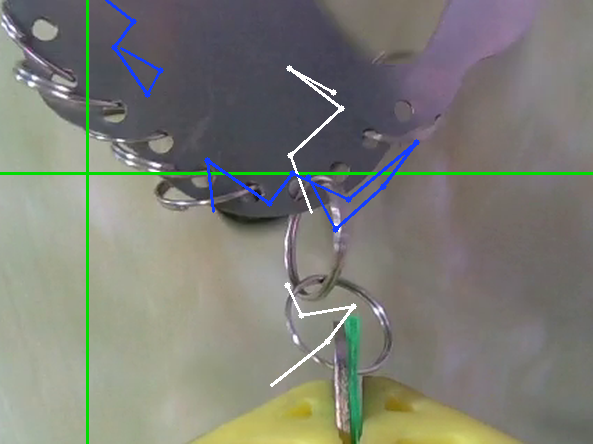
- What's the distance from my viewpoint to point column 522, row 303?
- 165 millimeters
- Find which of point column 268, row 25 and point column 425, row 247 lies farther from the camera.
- point column 425, row 247
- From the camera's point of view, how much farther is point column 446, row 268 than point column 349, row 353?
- 72 millimeters
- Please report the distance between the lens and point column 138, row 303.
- 135 millimeters
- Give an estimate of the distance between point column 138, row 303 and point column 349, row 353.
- 69 millimeters
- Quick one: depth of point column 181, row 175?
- 128 millimeters
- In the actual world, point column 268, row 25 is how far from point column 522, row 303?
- 112 millimeters
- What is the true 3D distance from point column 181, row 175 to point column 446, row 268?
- 80 millimeters
